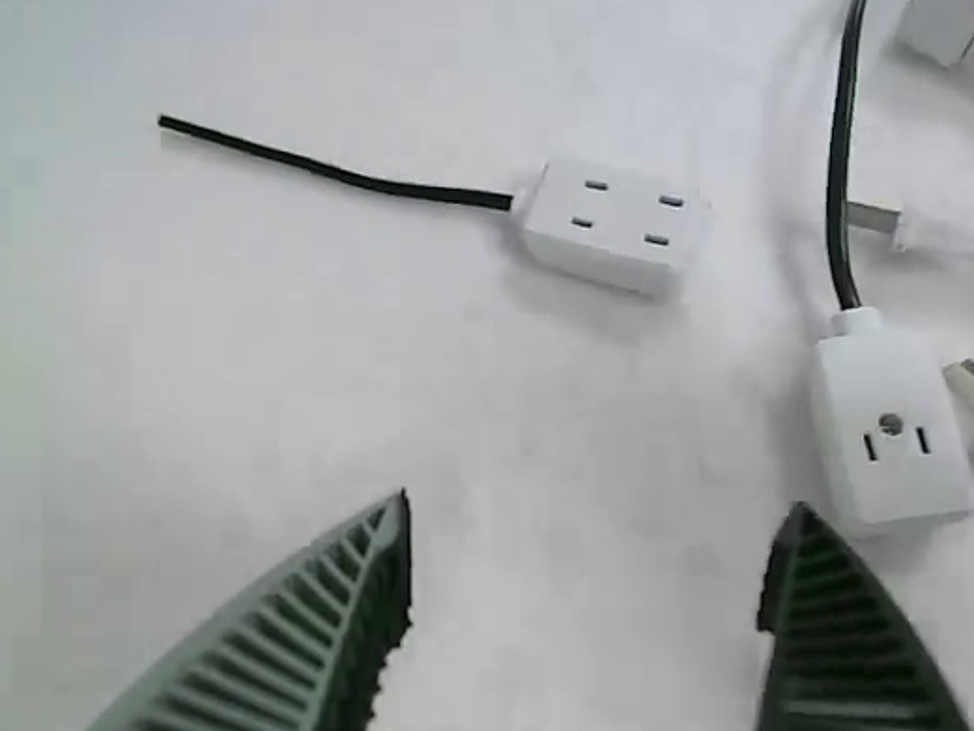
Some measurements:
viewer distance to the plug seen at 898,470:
20 centimeters
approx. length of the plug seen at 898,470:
5 centimeters
